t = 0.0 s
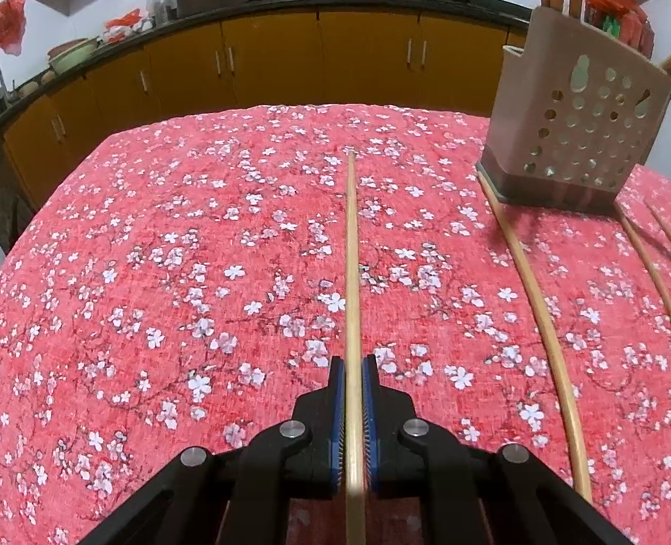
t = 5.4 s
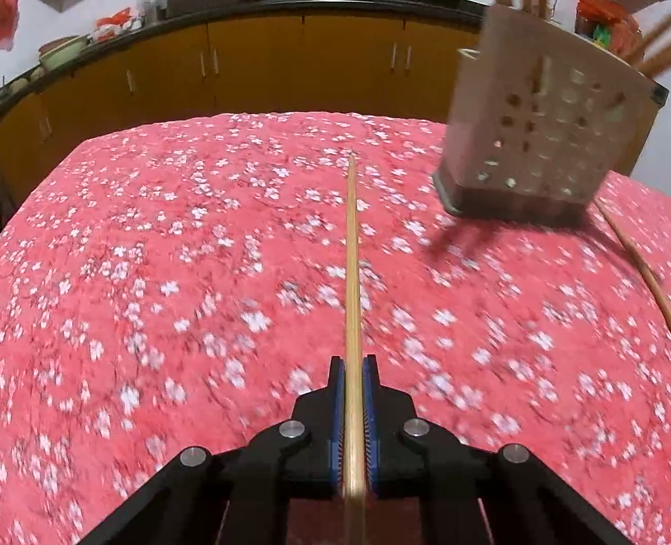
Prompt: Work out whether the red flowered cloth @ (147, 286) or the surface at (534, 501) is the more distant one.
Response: the red flowered cloth @ (147, 286)

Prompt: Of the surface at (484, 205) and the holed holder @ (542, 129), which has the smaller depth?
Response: the holed holder @ (542, 129)

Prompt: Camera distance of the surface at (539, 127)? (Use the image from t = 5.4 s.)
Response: 150 millimetres

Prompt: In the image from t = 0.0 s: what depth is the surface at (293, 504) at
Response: 93 millimetres

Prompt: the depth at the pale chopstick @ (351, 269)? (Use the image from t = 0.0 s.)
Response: 155 millimetres

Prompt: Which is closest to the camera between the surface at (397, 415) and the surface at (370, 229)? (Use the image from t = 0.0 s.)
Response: the surface at (397, 415)

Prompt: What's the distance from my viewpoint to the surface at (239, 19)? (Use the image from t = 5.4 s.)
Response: 892 millimetres

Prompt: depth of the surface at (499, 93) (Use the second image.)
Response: 138 millimetres

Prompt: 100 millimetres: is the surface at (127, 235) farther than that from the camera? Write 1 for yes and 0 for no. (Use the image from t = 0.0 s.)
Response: 1

